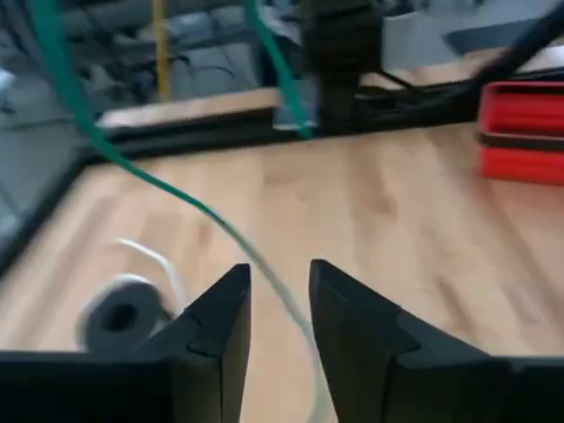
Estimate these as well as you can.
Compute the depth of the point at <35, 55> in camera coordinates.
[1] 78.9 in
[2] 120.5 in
1
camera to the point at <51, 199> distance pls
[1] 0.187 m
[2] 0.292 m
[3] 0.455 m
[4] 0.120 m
3
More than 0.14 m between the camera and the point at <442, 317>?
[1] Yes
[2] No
1
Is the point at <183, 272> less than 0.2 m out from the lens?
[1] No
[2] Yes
1
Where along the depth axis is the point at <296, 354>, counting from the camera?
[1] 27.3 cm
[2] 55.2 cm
1
